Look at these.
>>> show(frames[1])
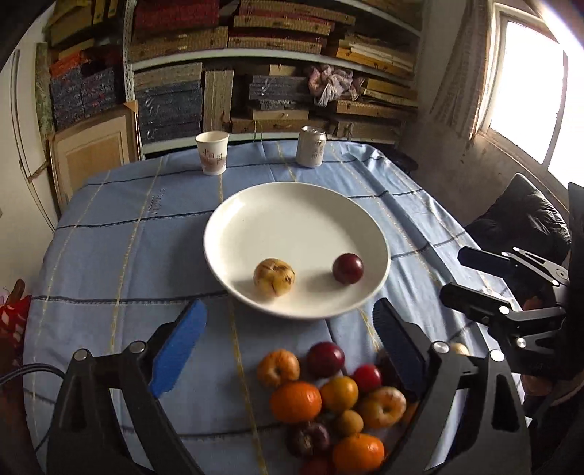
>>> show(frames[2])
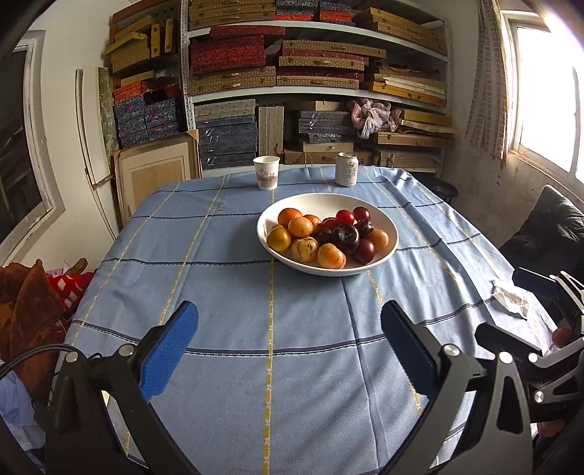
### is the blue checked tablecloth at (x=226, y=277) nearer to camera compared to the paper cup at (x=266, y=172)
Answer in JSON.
{"value": true}

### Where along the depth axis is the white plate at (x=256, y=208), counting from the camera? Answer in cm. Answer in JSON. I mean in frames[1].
{"value_cm": 36.2}

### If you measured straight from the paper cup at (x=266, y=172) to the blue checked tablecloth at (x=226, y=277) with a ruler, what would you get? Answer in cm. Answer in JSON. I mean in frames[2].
{"value_cm": 33.3}

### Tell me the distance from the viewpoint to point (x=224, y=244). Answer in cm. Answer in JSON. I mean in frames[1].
{"value_cm": 29.4}

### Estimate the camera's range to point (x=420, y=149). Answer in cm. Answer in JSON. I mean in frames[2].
{"value_cm": 136.8}

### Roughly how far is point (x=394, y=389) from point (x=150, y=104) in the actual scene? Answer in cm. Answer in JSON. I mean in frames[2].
{"value_cm": 180.3}

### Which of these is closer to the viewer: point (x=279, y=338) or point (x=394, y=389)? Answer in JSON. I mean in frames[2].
{"value": "point (x=394, y=389)"}

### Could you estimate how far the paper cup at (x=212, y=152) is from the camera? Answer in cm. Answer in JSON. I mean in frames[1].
{"value_cm": 41.4}

